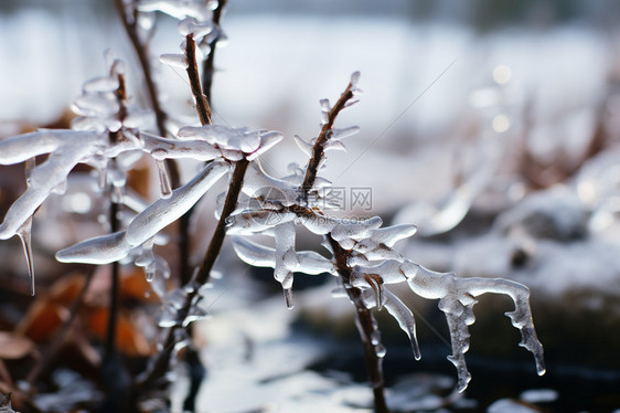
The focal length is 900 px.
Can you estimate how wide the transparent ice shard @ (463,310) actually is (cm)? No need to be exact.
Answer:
roughly 3 centimetres
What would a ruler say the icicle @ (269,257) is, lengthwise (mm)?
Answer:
roughly 38 millimetres
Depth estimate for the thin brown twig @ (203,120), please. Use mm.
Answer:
roughly 309 millimetres
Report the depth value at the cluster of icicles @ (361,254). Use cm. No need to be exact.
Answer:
roughly 32 centimetres
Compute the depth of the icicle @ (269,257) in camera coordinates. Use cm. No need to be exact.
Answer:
roughly 33 centimetres
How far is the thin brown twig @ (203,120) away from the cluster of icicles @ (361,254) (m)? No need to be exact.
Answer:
roughly 0.07 metres
